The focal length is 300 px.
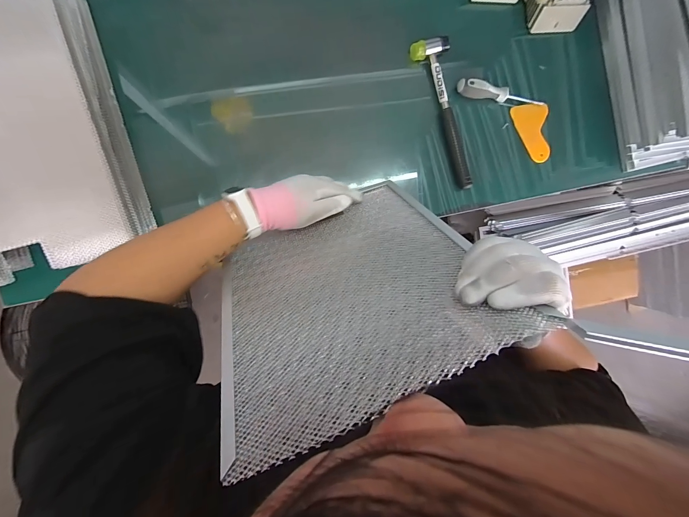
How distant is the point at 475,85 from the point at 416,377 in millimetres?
479

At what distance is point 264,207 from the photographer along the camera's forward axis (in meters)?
0.373

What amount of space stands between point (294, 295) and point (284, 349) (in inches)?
2.67

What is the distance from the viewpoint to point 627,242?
76.4cm

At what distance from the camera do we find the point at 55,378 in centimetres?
25.4

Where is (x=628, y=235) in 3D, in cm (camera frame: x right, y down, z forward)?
(70.4, -5.7, 75.3)

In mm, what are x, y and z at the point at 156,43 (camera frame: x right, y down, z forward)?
(-453, -520, 734)

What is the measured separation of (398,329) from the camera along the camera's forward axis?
276 millimetres

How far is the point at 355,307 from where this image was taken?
0.311 meters

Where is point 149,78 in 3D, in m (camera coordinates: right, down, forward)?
(-0.486, -0.447, 0.756)

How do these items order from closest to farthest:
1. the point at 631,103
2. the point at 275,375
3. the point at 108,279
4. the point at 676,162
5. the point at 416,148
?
the point at 275,375, the point at 108,279, the point at 631,103, the point at 676,162, the point at 416,148

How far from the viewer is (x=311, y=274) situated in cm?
36.0

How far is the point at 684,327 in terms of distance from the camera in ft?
3.971

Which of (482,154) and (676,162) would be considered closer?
(676,162)

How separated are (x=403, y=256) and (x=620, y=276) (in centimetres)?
102.3

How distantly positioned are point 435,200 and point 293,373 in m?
1.053

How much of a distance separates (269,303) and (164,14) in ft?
2.541

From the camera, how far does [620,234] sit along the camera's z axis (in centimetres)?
75.7

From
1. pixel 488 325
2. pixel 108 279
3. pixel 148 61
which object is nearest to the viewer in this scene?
pixel 488 325

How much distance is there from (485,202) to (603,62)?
1.455 feet

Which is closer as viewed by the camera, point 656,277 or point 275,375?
point 275,375

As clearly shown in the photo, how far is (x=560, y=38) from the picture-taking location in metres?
0.597
